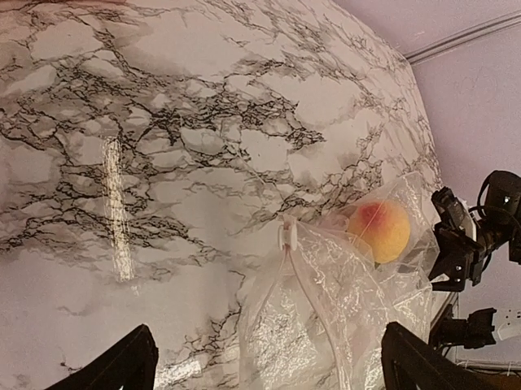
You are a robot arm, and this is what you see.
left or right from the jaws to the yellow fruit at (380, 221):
right
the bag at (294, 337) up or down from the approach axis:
down
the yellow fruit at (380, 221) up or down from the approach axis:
down
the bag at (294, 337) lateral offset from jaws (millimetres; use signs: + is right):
27
